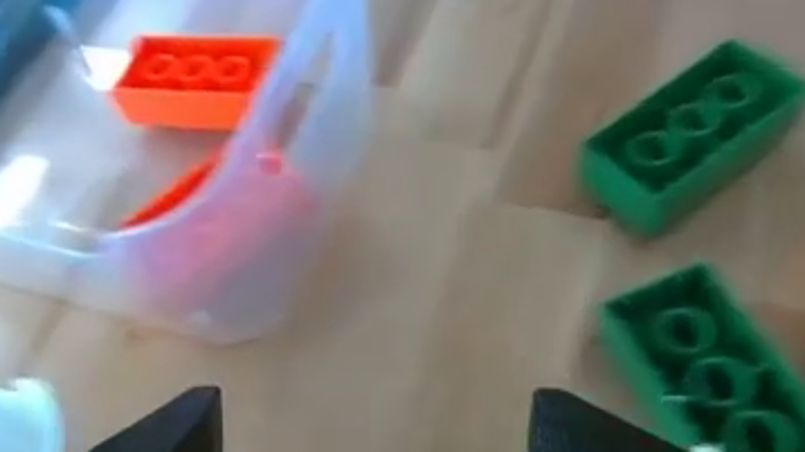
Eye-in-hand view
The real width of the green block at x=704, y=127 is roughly 0.036 metres.
